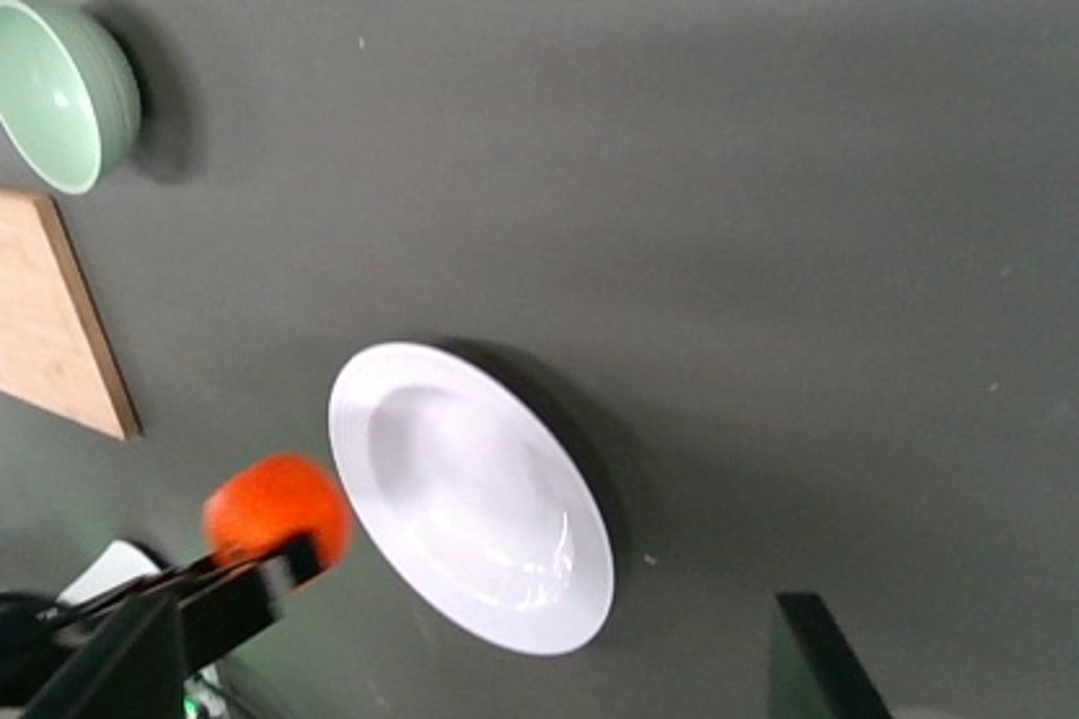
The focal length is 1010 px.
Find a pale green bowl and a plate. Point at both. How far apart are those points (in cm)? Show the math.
Pale green bowl: pixel (53, 91), depth ≈ 70.6 cm
Plate: pixel (472, 497), depth ≈ 64.2 cm
Gap across the image ≈ 40.6 cm
Depth gap = 70.6 − 64.2 = 6.4 cm
Straight-line distance = √(gap across the image² + depth gap²) = √(40.6² + 6.4²) = 41.1 cm
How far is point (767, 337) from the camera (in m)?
0.466
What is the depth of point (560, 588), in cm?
59.9
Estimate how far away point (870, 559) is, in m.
0.483
